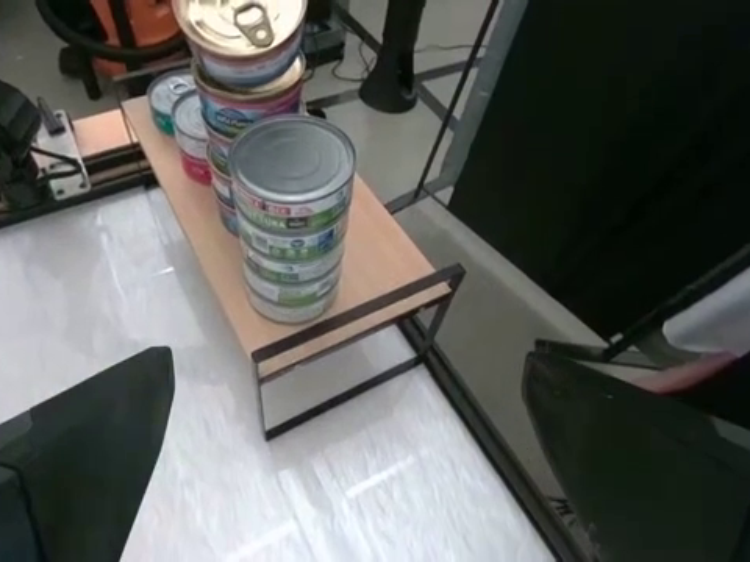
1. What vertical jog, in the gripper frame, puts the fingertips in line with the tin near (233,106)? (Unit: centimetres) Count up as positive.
4.7
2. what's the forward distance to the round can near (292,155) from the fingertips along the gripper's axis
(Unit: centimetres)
24.9
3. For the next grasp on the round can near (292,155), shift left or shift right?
left
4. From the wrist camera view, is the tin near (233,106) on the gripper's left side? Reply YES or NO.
YES
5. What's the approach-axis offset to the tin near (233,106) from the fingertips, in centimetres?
29.6
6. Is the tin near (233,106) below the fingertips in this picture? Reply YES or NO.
NO
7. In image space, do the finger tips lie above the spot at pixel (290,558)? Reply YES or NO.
YES
